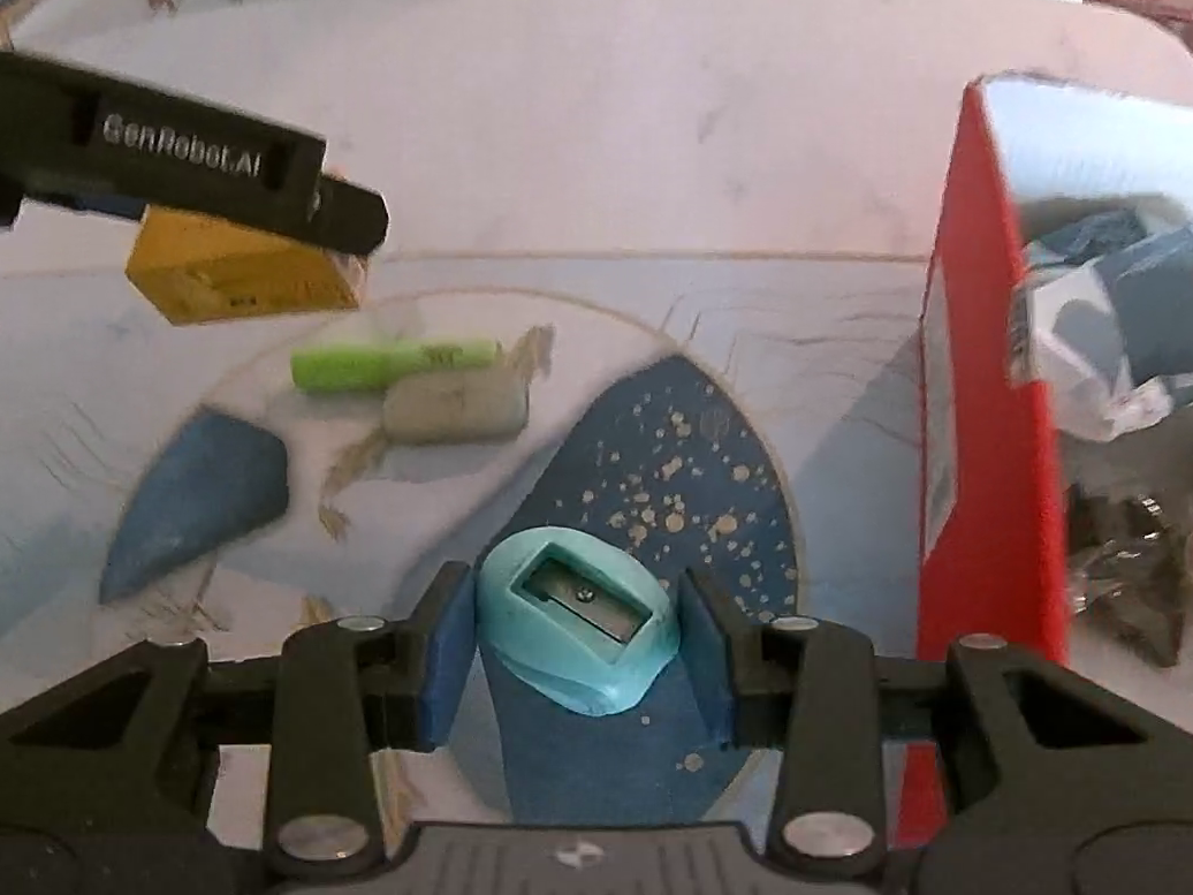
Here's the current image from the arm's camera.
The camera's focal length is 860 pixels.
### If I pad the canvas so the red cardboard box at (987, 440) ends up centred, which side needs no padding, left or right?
left

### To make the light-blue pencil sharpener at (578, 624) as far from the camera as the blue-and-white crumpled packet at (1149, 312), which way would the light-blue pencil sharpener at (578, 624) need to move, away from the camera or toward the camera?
away from the camera

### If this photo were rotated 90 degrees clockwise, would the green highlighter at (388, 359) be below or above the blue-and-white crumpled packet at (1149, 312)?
above

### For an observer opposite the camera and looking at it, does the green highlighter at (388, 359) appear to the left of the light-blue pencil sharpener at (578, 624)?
no

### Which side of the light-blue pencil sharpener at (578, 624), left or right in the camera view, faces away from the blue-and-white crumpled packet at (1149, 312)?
left

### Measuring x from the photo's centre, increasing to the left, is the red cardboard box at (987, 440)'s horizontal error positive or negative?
negative

